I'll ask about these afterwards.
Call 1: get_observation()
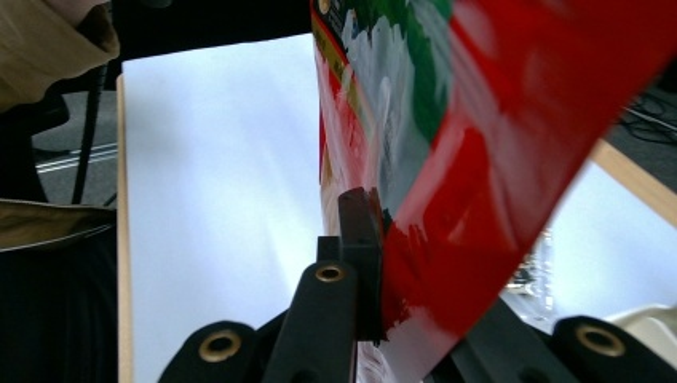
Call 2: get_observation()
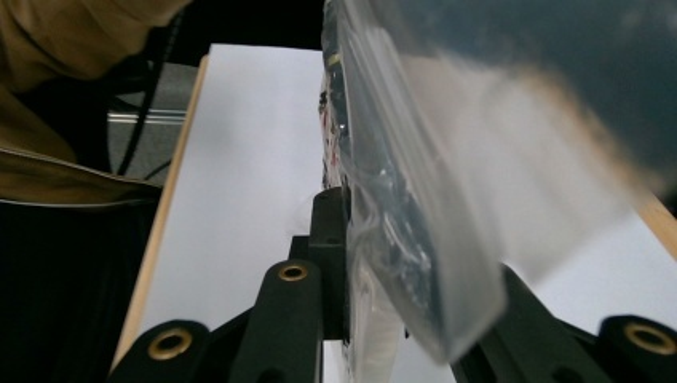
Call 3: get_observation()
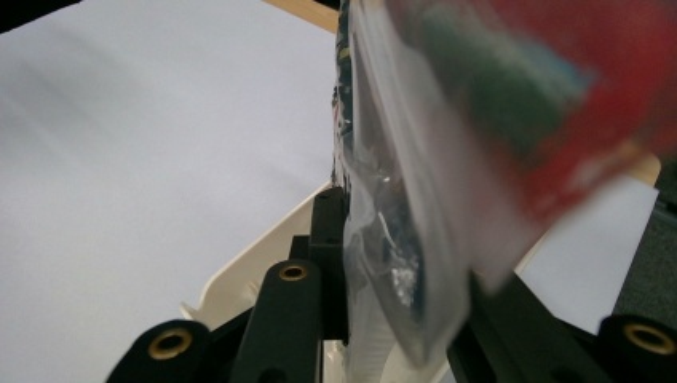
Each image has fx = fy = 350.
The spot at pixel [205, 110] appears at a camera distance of 0.40 metres.
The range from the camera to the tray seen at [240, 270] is 0.25 metres.
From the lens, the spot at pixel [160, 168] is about 0.35 metres away.
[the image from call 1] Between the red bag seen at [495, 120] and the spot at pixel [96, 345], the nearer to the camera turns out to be the red bag seen at [495, 120].
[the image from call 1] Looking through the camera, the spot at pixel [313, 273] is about 0.07 metres away.
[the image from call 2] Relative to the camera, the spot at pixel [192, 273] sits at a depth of 0.29 metres.
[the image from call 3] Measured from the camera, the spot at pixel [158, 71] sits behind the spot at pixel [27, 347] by 0.18 metres.
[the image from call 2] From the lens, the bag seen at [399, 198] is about 0.08 metres away.
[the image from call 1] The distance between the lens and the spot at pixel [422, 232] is 0.06 metres.
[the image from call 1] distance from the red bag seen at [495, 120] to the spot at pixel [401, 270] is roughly 0.04 metres
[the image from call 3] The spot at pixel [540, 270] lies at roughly 0.29 metres from the camera.
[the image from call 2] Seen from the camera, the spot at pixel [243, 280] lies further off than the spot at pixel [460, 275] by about 0.22 metres.
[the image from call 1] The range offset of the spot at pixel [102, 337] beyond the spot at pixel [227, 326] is 0.25 metres.
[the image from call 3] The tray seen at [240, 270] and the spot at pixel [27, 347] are 0.18 metres apart.
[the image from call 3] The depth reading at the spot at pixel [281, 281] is 0.07 metres.
